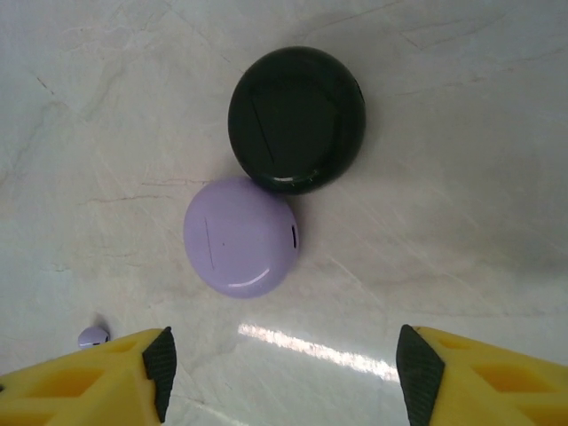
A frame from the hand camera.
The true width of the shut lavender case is 47 mm.
